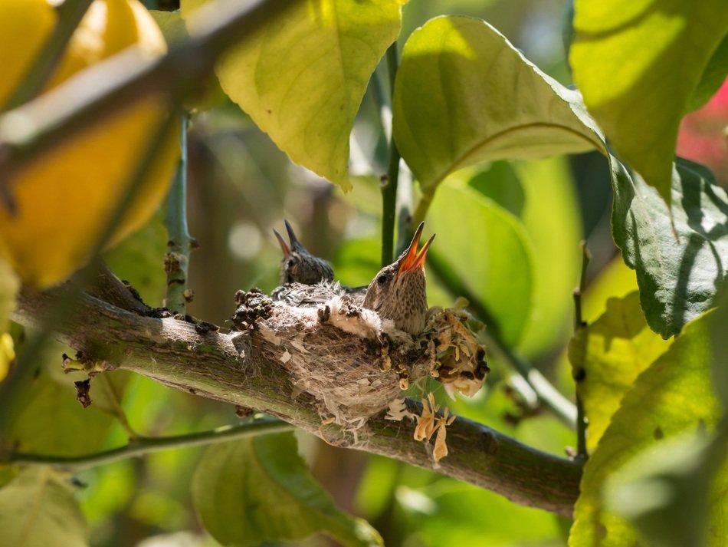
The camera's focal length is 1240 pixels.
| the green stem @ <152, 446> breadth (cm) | 0.3 |
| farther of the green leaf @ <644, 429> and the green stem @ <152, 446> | green stem |
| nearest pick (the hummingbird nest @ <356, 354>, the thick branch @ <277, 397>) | thick branch |
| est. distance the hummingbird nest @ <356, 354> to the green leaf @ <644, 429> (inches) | 3.2 |
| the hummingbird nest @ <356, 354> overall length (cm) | 5.7 |
